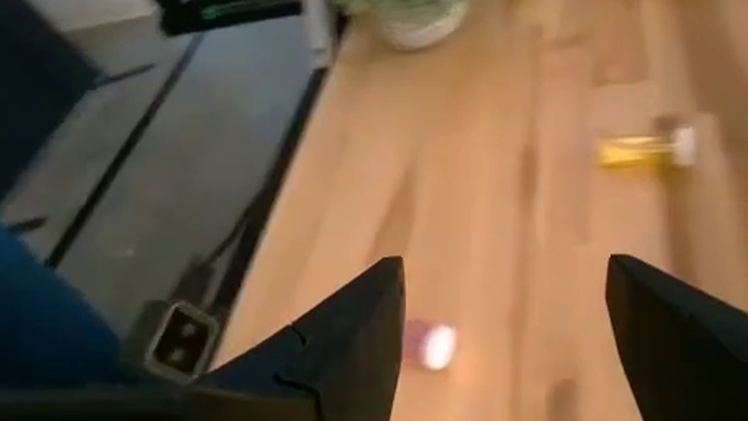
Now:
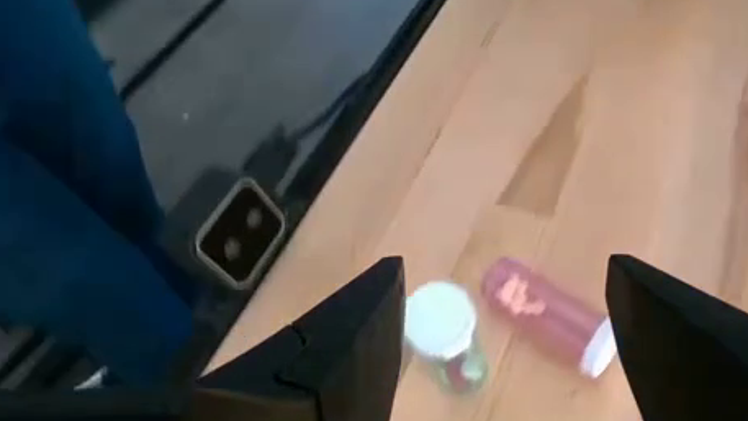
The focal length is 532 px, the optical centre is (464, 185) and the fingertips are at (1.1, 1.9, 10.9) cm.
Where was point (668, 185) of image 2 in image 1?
[477, 225]
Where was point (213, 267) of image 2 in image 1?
[167, 370]
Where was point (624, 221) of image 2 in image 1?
[451, 259]
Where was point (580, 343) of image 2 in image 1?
[422, 348]
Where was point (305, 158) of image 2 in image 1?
[224, 270]
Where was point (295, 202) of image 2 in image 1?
[220, 307]
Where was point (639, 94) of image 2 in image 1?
[452, 162]
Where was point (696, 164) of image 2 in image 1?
[494, 203]
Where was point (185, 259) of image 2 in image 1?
[143, 370]
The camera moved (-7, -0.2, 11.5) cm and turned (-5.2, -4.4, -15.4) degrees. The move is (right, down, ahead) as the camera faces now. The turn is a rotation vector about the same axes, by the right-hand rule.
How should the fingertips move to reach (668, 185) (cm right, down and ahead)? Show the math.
Match in image 1: (477, 225)
Lens distortion: small
Without the rotation = (477, 225) rotated by (5.2, 4.4, 15.4) degrees = (513, 185)
Parallax in x = 513 − 668 = -155 px
Pixels from centre = 513 − 464 = 49 px
Depth = (focal length × move right − pixels from centre × move ahead) / parallax = (532 × (-7) − 49 × 11.5) / (-155) = (-3724 − 563.5) / (-155) = -4287.5 / (-155) = 27.7 cm
Right of the camera = (x − centre x) × depth / focal length = (668 − 464) × 27.7 / 532 = 10.6 cm
Down from the camera = (y − centre y) × depth / focal length = (185 − 185) × 27.7 / 532 = 0.0 cm
Offset = (right, down, depth) − fingertips = (10.6, 0.0, 27.7) − (1.1, 1.9, 10.9) = (9.5, -1.9, 16.8) cm
Would the fingertips close on that exact spot? no
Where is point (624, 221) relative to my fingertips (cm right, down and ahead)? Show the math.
Match in image 1: (451, 259)
Lens distortion: small
Without the rotation = (451, 259) rotated by (5.2, 4.4, 15.4) degrees = (479, 210)
Parallax in x = 479 − 624 = -145 px
Pixels from centre = 479 − 464 = 15 px
Depth = (focal length × move right − pixels from centre × move ahead) / parallax = (532 × (-7) − 15 × 11.5) / (-145) = (-3724 − 172.5) / (-145) = -3896.5 / (-145) = 26.9 cm
Right of the camera = (x − centre x) × depth / focal length = (624 − 464) × 26.9 / 532 = 8.1 cm
Down from the camera = (y − centre y) × depth / focal length = (221 − 185) × 26.9 / 532 = 1.8 cm
Offset = (right, down, depth) − fingertips = (8.1, 1.8, 26.9) − (1.1, 1.9, 10.9) = (7.0, -0.1, 16.0) cm
Would the fingertips close on that exact spot? no
